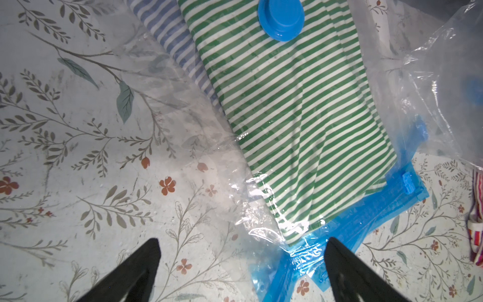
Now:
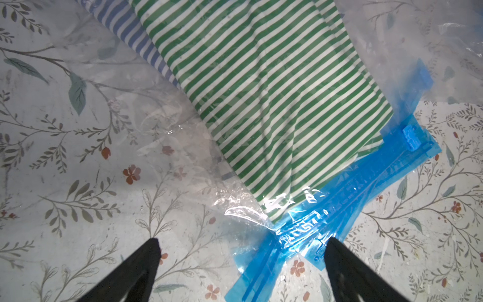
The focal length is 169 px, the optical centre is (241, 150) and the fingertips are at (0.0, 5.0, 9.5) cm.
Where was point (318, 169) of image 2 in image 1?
[333, 202]
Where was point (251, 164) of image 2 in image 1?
[279, 190]
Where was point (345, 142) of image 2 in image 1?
[357, 180]
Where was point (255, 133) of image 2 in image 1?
[285, 163]
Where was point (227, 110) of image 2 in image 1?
[264, 139]
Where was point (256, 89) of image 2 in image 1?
[291, 124]
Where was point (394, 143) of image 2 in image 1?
[394, 186]
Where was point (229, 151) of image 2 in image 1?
[261, 176]
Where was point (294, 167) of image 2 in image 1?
[314, 198]
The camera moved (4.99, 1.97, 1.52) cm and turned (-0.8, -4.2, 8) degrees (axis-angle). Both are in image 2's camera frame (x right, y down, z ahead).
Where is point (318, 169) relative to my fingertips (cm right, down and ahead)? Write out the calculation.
Same point in image 1: (333, 202)
Lens distortion: small
With the camera's turn undone = (333, 202) rotated by (0.8, 4.2, -8) degrees = (356, 187)
Shift in x = 356 - 318 = 38 px
Pixels from centre = 356 - 241 = 115 px
Depth = (focal length × move right - pixels from centre × move ahead) / shift = (169 × 4.99 - 115 × 1.52) / 38 = (843.31 - 174.8) / 38 = 668.51 / 38 = 17.6 cm
Right of the camera = (x - centre x) × depth / focal length = (318 - 241) × 17.6 / 169 = 8.0 cm
Down from the camera = (y - centre y) × depth / focal length = (169 - 150) × 17.6 / 169 = 2.0 cm
From the fingertips = (right, down, depth) - fingertips = (8.0, 2.0, 17.6) - (0.0, 5.0, 9.5) = (8.0, -3.0, 8.1) cm
Is that point where the fingertips would close? no
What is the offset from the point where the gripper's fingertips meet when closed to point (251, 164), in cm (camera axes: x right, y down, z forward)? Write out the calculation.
Same point in image 1: (279, 190)
Lens distortion: small
With the camera's turn undone = (279, 190) rotated by (0.8, 4.2, -8) degrees = (297, 182)
Shift in x = 297 - 251 = 46 px
Pixels from centre = 297 - 241 = 56 px
Depth = (focal length × move right - pixels from centre × move ahead) / shift = (169 × 4.99 - 56 × 1.52) / 46 = (843.31 - 85.12) / 46 = 758.19 / 46 = 16.5 cm
Right of the camera = (x - centre x) × depth / focal length = (251 - 241) × 16.5 / 169 = 1.0 cm
Down from the camera = (y - centre y) × depth / focal length = (164 - 150) × 16.5 / 169 = 1.4 cm
From the fingertips = (right, down, depth) - fingertips = (1.0, 1.4, 16.5) - (0.0, 5.0, 9.5) = (1.0, -3.6, 7.0) cm
Is that point where the fingertips would close? no
